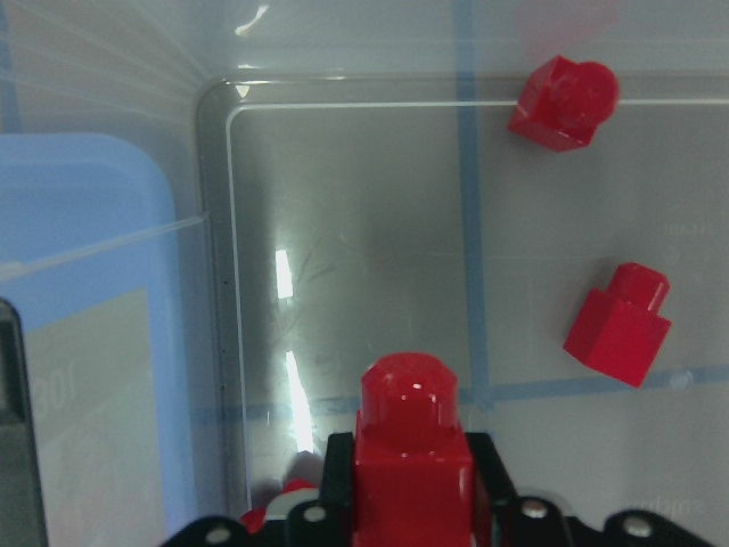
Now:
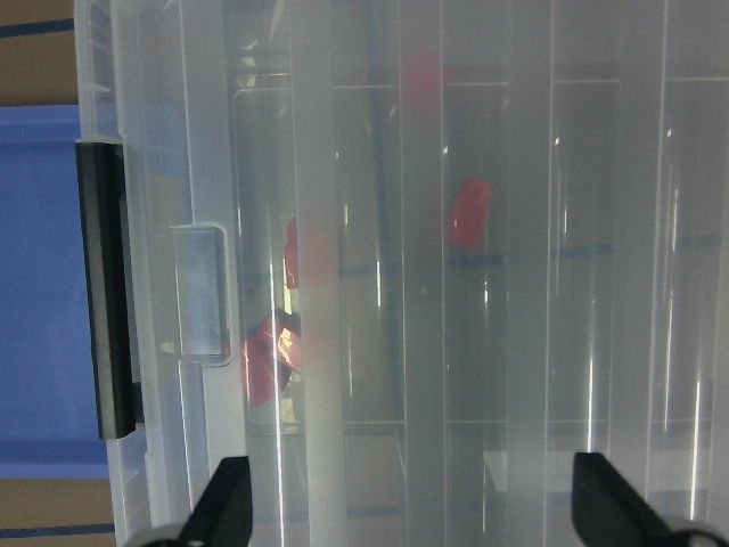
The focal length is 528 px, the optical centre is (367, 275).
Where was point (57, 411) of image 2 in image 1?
out of view
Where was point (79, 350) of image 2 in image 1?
out of view
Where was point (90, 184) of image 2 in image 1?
out of view
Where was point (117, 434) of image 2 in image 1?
out of view
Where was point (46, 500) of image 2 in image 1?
out of view
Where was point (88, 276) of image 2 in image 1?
out of view
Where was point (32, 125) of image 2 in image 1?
out of view
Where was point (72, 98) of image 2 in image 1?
out of view
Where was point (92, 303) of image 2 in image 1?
out of view
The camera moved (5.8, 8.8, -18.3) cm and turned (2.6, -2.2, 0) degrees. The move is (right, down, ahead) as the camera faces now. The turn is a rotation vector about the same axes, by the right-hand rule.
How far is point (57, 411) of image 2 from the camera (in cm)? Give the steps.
Same point in image 1: out of view, so can't triangulate
Estimated depth: about 50.0 cm
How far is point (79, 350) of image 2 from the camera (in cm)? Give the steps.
Same point in image 1: out of view, so can't triangulate
Estimated depth: about 49.3 cm
